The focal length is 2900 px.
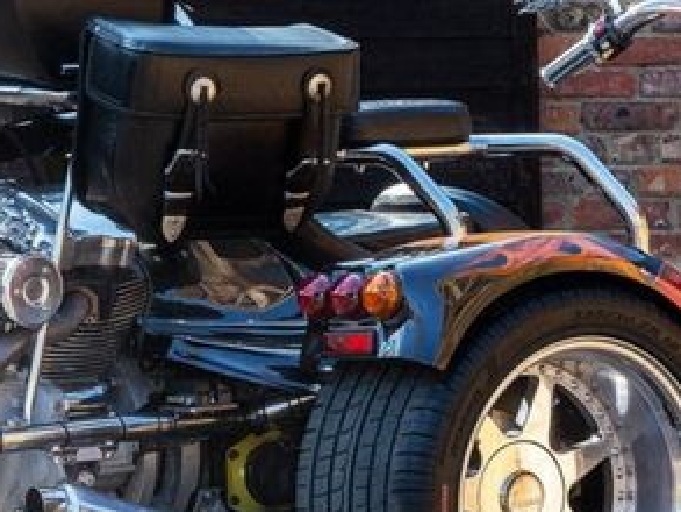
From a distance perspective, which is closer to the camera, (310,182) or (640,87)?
(310,182)

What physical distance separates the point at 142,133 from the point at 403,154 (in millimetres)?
676

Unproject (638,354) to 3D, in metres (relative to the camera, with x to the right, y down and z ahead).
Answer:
(0.53, 0.18, 5.15)

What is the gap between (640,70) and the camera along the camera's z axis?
9.04 meters

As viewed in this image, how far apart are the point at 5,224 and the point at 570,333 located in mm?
1034

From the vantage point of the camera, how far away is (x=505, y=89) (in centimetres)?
905

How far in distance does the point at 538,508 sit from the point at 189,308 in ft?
2.57

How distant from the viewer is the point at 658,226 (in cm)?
900

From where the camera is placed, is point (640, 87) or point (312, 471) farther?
point (640, 87)

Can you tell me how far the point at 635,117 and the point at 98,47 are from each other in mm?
4314

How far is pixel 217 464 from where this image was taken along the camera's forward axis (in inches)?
211

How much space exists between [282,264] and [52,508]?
2.80 ft

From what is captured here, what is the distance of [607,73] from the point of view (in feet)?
29.7

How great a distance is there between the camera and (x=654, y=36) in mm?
9037

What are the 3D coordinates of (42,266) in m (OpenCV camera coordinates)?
(-0.51, 0.02, 5.00)

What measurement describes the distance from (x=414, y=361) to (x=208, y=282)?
723mm

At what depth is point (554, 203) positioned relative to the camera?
910 cm

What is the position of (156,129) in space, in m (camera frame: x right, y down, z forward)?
(-0.31, -0.21, 4.94)

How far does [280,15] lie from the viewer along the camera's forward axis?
29.8 feet

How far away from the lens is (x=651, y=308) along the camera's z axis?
5.20 m
